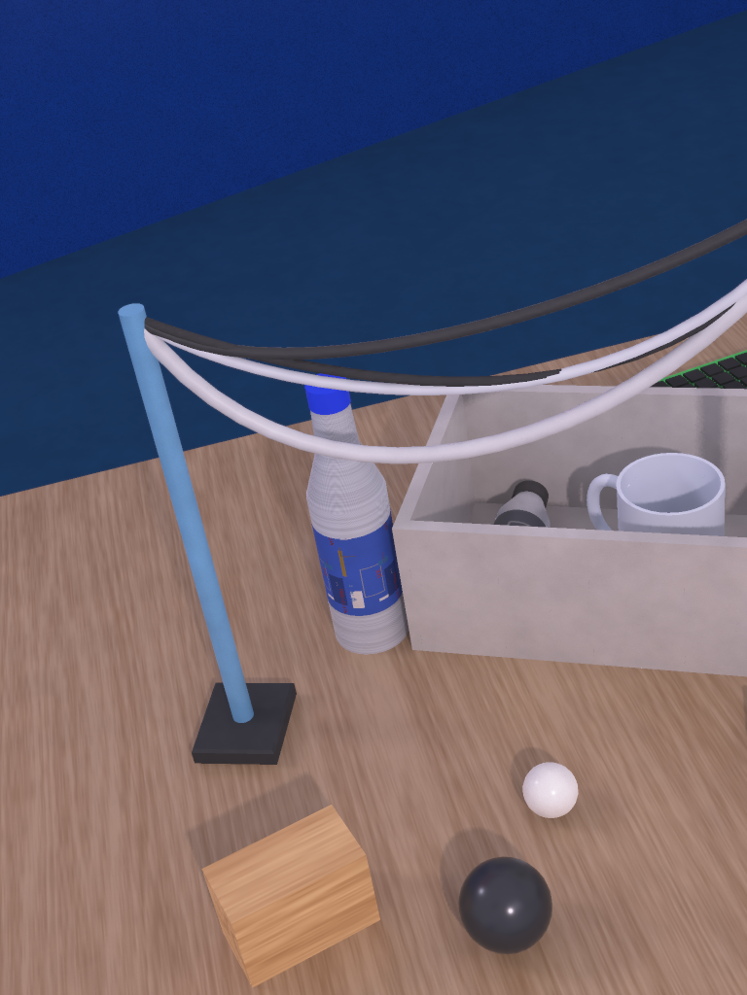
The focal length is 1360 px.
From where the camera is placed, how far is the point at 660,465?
1.055 m

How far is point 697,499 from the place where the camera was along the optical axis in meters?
1.061

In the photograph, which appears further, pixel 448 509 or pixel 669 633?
pixel 448 509

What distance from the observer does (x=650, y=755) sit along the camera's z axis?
3.089ft

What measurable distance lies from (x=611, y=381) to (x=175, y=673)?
1.742 feet

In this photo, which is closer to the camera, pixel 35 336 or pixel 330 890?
pixel 330 890

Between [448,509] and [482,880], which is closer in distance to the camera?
[482,880]

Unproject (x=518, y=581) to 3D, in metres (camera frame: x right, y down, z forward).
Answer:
(0.106, 0.061, 0.992)

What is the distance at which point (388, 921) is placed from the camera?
861mm

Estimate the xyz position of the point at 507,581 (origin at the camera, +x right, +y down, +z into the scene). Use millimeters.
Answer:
(98, 61, 995)

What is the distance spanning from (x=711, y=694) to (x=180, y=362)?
45.1cm

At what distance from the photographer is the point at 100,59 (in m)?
3.516

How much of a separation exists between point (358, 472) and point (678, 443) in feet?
0.952

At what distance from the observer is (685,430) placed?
1100 mm

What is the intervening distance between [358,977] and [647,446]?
1.640ft

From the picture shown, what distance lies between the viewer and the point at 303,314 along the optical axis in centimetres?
323.5

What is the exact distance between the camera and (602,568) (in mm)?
964

